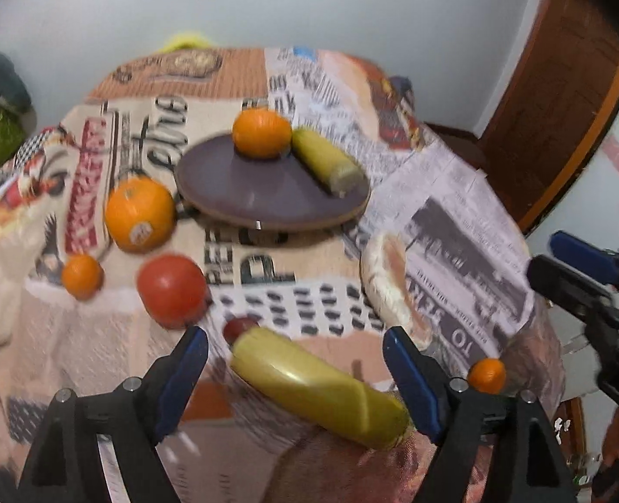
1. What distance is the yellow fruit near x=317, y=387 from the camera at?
0.131 m
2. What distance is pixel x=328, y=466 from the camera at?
0.121 m
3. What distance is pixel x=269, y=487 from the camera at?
0.107 m
